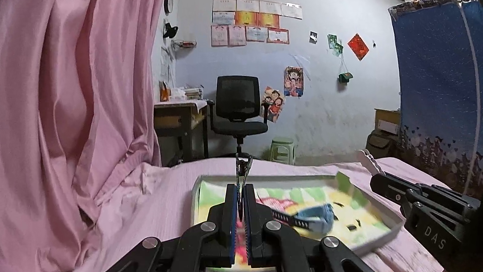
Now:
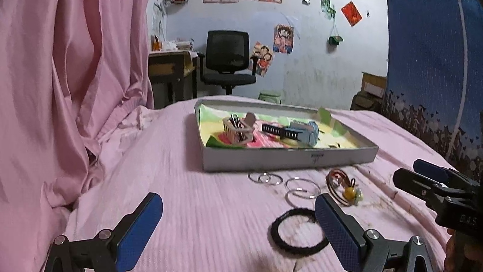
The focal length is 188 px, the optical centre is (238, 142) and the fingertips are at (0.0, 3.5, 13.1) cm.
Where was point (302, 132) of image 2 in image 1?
[314, 221]
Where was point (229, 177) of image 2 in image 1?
out of view
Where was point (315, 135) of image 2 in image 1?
[330, 223]
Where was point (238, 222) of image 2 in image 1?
out of view
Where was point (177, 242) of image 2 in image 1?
out of view
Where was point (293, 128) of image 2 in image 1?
[304, 214]
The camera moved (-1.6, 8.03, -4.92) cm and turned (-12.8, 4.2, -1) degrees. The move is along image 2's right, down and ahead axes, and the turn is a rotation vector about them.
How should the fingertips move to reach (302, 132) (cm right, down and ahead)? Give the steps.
Same point in image 1: (314, 221)
Lens distortion: too large to triangulate
Depth ≈ 31.9 cm
Right of the camera ≈ 11.3 cm
Down from the camera ≈ -1.7 cm
From the fingertips = (right, down, depth) - fingertips = (11.3, -1.7, 31.9) - (0.0, 3.5, 13.1) = (11.3, -5.2, 18.8) cm
Between the fingers? no
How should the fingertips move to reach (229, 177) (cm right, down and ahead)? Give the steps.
Same point in image 1: out of view, so can't triangulate
Depth ≈ 22.1 cm
Right of the camera = (x - centre x) · depth / focal length = (229 - 238) · 22.1 / 188 = -1.1 cm
Down from the camera = (y - centre y) · depth / focal length = (177 - 142) · 22.1 / 188 = 4.1 cm
From the fingertips = (right, down, depth) - fingertips = (-1.1, 4.1, 22.1) - (0.0, 3.5, 13.1) = (-1.1, 0.6, 9.0) cm
Between the fingers? no
